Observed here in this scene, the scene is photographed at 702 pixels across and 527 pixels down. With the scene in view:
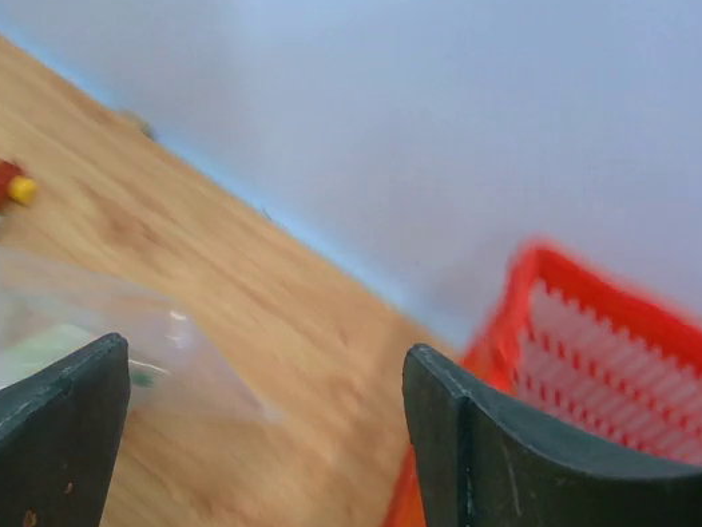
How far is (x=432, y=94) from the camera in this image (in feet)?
2.00

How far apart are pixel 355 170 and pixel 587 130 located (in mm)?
252

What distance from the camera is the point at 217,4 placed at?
0.66m

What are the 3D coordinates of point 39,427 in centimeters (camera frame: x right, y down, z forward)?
(-5.3, 2.8, 9.1)

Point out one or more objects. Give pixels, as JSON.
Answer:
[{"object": "blurred bag", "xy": [7, 343]}]

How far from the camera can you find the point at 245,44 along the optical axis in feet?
2.22

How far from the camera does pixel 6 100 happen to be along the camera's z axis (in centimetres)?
68.8

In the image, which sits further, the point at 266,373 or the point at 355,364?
the point at 355,364

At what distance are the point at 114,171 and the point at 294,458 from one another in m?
0.41

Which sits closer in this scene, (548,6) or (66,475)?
(66,475)

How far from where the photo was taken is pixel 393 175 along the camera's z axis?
676mm

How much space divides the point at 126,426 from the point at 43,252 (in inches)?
8.46

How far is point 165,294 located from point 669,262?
509mm

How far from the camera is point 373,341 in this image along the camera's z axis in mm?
685

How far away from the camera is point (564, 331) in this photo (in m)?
0.53

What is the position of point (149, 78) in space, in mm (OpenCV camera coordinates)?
(-277, -254, 765)

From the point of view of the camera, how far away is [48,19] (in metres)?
0.79

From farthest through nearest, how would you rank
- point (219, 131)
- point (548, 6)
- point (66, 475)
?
point (219, 131) > point (548, 6) > point (66, 475)
